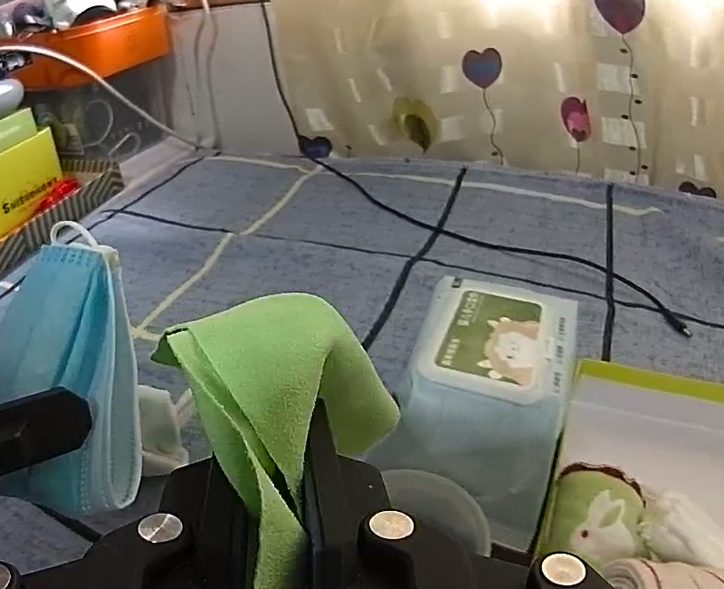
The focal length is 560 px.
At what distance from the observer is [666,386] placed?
11.87 inches

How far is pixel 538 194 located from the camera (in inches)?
22.02

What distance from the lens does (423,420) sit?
0.26 meters

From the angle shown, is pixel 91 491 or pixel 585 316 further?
pixel 585 316

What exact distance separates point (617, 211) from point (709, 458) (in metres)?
0.30

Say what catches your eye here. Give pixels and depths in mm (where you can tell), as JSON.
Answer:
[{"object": "black cable", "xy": [500, 247]}, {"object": "mask", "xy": [68, 373], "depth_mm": 144}, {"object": "green cloth", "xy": [276, 373], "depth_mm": 102}]

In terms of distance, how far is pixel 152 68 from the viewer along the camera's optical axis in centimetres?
74.9

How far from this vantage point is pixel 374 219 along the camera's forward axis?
21.27 inches

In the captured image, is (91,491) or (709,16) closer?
(91,491)

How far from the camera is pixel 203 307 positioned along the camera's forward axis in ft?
1.41

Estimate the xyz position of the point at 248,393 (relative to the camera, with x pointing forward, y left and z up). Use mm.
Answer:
(96, 20, -18)

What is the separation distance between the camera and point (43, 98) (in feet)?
2.06

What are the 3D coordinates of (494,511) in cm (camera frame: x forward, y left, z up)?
(23.6, -6.3, -9.8)

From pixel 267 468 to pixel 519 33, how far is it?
56.8cm

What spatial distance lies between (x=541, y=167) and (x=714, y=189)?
0.696ft

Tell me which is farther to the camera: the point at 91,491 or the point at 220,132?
the point at 220,132

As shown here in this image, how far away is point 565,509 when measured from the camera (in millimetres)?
220

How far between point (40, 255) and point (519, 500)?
0.721 ft
